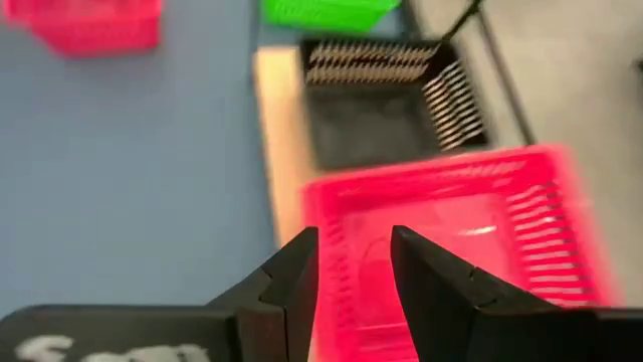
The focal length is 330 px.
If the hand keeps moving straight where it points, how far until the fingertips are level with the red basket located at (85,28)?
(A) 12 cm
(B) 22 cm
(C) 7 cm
(B)

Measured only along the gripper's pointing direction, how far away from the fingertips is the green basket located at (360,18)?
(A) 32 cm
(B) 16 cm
(A)

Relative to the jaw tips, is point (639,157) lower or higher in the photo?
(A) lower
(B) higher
(B)

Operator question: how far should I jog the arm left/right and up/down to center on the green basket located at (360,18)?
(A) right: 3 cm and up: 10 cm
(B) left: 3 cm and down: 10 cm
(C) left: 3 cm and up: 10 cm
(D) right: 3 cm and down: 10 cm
(A)

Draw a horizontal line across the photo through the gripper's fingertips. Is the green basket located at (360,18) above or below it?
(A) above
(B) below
(A)

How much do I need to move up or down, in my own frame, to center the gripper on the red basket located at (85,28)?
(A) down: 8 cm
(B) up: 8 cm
(B)

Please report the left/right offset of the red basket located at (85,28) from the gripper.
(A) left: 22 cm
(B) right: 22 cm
(A)

